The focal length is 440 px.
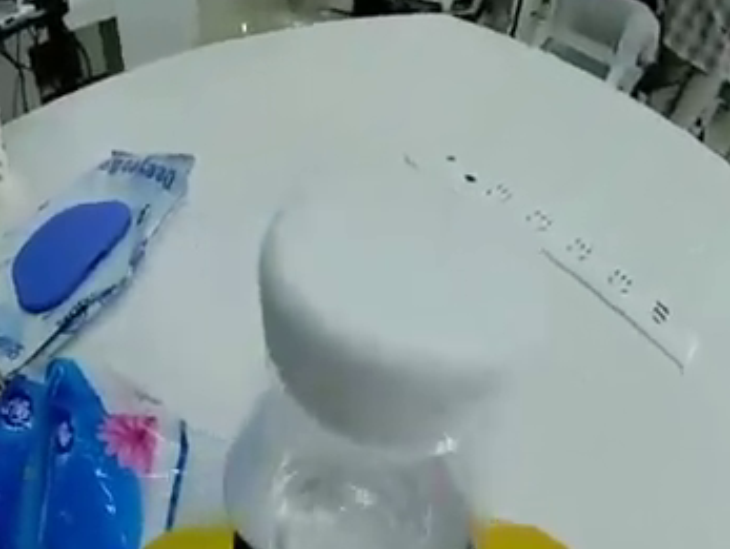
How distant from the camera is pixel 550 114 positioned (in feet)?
1.723

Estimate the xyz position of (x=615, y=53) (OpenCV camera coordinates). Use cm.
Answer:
(121.2, -112.3, 174.9)

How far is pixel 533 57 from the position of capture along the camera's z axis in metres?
0.733

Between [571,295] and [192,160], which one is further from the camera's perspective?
[192,160]

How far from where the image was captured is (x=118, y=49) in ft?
4.988

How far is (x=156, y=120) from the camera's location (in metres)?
0.418

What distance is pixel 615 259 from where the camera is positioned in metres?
0.326

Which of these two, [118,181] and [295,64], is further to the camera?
[295,64]

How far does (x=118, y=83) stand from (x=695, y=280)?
71.1 cm

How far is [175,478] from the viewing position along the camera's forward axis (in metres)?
0.177

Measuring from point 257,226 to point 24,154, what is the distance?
0.327 m

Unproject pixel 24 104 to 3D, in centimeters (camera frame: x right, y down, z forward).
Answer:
(-131.9, -72.9, 128.9)

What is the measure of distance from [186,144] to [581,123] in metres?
0.481

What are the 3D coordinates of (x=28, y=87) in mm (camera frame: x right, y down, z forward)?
(-1289, -788, 1266)

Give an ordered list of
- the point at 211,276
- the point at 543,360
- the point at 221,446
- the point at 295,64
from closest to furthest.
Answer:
the point at 221,446
the point at 543,360
the point at 211,276
the point at 295,64

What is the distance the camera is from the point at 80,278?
0.814 ft

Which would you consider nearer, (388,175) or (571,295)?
(571,295)

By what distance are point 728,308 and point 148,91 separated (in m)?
0.671

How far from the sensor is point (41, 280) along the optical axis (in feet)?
0.781

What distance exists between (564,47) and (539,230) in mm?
2157

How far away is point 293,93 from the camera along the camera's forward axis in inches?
18.70

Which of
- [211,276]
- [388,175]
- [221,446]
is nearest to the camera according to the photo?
[221,446]

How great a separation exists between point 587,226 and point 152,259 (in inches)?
13.53
